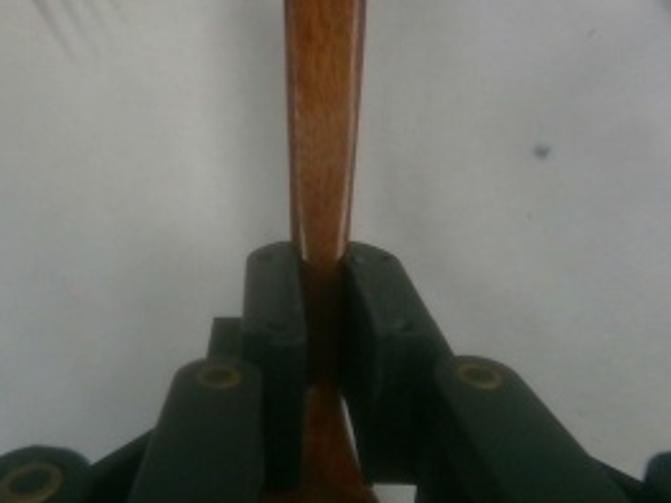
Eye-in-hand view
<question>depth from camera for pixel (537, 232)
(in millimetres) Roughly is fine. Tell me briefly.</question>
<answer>143 mm, roughly.</answer>
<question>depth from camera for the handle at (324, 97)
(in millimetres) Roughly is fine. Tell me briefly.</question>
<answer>83 mm, roughly.</answer>
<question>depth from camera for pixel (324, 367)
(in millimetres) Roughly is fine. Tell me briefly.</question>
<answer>93 mm, roughly.</answer>
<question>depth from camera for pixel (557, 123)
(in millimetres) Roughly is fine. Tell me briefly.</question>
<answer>144 mm, roughly.</answer>
